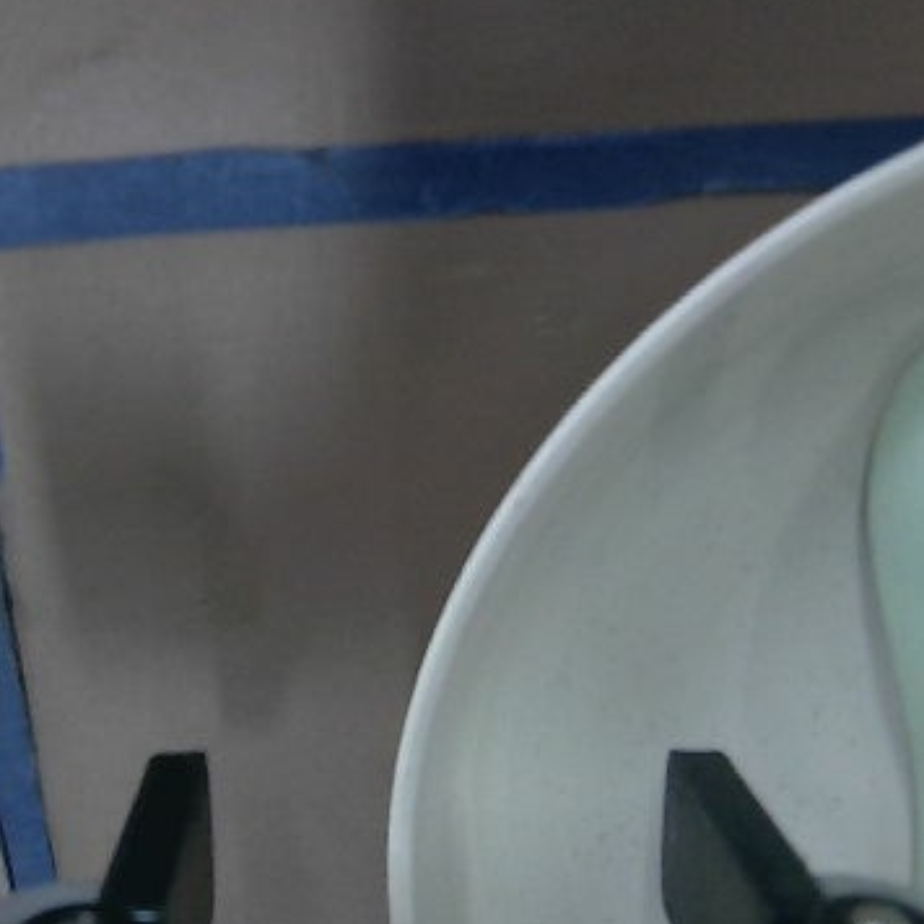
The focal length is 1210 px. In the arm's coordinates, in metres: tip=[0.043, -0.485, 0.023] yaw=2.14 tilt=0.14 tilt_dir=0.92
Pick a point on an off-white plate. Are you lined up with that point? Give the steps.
Off-white plate: pixel (663, 590)
Spot straight below the gripper: (438, 803)
Gap right in the picture ≈ 0.033 m
Gap up in the picture ≈ 0.022 m
Picture right, in the arm's axes = (cos(yaw), sin(yaw)) = (cos(2.14), sin(2.14)) = (-0.539, 0.842)
Picture up, in the arm's axes = (-sin(yaw), cos(yaw)) = (-0.842, -0.539)
Move = gap right · picture right + gap up · picture up = 0.033 · (-0.539, 0.842) + 0.022 · (-0.842, -0.539) = (-0.036, 0.016) m
Target = tip + move = (0.043, -0.485) + (-0.036, 0.016) = (0.007, -0.469) m
Length of the move = √((-0.036)² + 0.016²) = 0.039 m
Lined up (within 0.02 m)? 0.039 ≥ 0.02, so no
